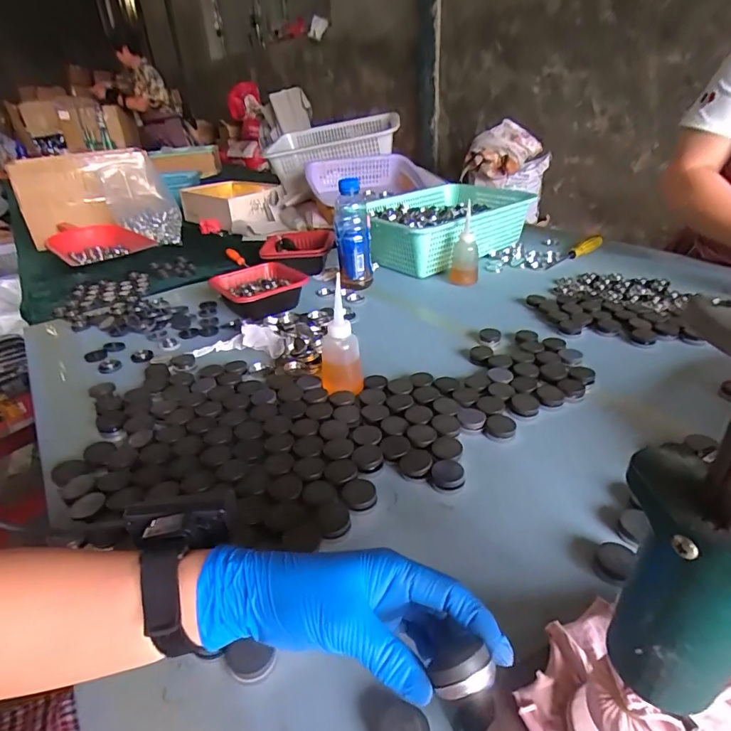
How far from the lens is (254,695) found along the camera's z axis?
31.4 centimetres

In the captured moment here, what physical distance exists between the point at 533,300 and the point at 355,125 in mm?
1045

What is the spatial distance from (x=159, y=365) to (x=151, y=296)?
1.051ft

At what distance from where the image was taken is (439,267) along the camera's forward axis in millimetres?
985

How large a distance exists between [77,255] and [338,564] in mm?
1332

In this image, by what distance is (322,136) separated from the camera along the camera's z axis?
1.604 metres

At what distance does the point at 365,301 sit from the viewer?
2.934ft

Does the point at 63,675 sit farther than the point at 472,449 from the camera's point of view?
No

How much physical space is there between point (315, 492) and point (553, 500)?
0.770ft

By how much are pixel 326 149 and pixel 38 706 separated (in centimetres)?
132.1

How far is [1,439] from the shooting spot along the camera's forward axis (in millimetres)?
1382

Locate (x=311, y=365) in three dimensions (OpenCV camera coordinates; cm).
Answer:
(-8.0, -0.1, 67.4)

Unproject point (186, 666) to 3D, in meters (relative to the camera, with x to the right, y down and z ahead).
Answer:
(-0.129, 0.217, 0.331)

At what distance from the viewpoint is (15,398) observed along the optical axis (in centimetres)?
110.4

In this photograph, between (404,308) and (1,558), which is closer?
(1,558)

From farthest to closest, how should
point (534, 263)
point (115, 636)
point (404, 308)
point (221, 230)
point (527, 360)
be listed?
point (221, 230) → point (534, 263) → point (404, 308) → point (527, 360) → point (115, 636)

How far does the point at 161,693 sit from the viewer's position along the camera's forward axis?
12.43 inches

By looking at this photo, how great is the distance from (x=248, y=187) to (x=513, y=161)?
142.1cm

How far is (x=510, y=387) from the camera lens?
1.937ft

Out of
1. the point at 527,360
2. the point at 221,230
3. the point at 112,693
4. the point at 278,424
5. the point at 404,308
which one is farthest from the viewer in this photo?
the point at 221,230

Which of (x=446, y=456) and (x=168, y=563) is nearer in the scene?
(x=168, y=563)

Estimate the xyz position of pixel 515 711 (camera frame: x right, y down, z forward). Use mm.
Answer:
(87, 201, 267)

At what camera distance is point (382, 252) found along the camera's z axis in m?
1.011
